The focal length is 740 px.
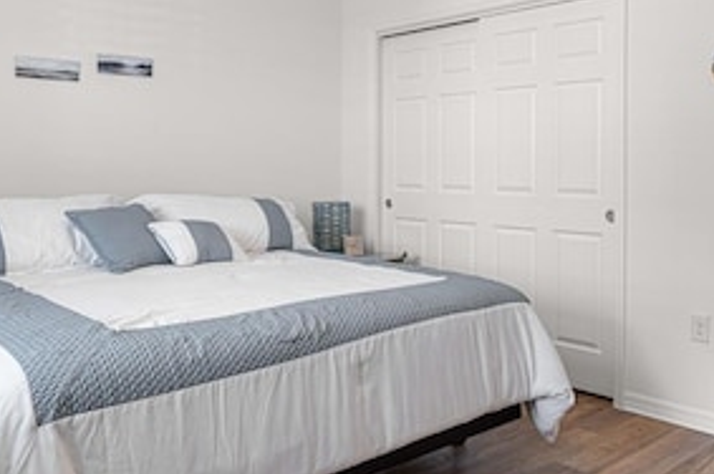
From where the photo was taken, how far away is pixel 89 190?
3848 millimetres

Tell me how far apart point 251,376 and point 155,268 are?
1.24 metres

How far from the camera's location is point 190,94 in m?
4.16

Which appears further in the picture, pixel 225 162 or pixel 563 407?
pixel 225 162

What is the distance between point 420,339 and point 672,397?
5.04 ft

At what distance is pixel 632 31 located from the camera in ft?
10.7

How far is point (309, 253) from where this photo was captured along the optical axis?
371 centimetres

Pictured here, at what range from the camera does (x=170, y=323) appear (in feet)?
6.88

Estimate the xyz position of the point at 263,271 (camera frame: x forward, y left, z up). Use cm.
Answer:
(302, 37, -13)

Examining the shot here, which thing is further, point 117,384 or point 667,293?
point 667,293

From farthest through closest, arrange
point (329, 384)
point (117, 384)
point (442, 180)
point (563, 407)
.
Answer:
point (442, 180), point (563, 407), point (329, 384), point (117, 384)

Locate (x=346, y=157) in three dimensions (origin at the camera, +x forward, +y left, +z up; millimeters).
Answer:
(4880, 59, 539)

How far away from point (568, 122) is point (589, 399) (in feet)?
4.49

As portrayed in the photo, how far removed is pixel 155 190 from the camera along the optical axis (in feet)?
13.4

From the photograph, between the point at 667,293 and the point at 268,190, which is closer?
the point at 667,293

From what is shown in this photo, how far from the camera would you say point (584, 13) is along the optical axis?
11.5 ft

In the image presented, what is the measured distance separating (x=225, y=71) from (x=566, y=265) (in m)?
2.21

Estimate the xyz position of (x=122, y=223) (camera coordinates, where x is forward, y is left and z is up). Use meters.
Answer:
(3.24, 1.00, 0.07)

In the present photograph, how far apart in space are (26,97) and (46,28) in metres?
0.35

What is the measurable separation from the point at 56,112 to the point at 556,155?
8.22 ft

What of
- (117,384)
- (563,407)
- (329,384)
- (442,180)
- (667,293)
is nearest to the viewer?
(117,384)

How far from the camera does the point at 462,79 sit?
414 centimetres

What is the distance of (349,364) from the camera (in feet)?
7.40
